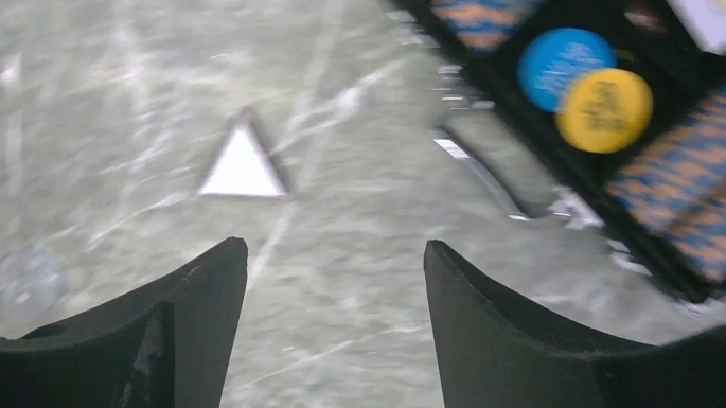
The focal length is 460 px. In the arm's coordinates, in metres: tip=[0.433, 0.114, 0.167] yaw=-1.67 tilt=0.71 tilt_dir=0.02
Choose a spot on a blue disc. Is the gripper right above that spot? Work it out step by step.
Blue disc: at (563, 60)
Where the gripper would land: (367, 178)
Error right in the image ≈ 0.116 m
Error up in the image ≈ 0.074 m
Image right, in the arm's axes = (cos(yaw), sin(yaw)) = (cos(-1.67), sin(-1.67)) = (-0.099, -0.995)
Image up, in the arm's axes = (-sin(yaw), cos(yaw)) = (0.995, -0.099)
Move = error right · image right + error up · image up = 0.116 · (-0.099, -0.995) + 0.074 · (0.995, -0.099) = (0.062, -0.123) m
Target = tip + move = (0.433, 0.114) + (0.062, -0.123) = (0.495, -0.009) m
Length of the move = √(0.062² + (-0.123)²) = 0.138 m
Lined up (within 0.02 m)? 0.138 ≥ 0.02, so no
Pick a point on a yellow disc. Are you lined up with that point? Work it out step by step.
Yellow disc: at (604, 109)
Where the gripper would land: (367, 178)
Error right in the image ≈ 0.141 m
Error up in the image ≈ 0.045 m
Image right, in the arm's axes = (cos(yaw), sin(yaw)) = (cos(-1.67), sin(-1.67)) = (-0.099, -0.995)
Image up, in the arm's axes = (-sin(yaw), cos(yaw)) = (0.995, -0.099)
Move = error right · image right + error up · image up = 0.141 · (-0.099, -0.995) + 0.045 · (0.995, -0.099) = (0.031, -0.145) m
Target = tip + move = (0.433, 0.114) + (0.031, -0.145) = (0.464, -0.031) m
Length of the move = √(0.031² + (-0.145)²) = 0.148 m
Lined up (within 0.02 m)? 0.148 ≥ 0.02, so no
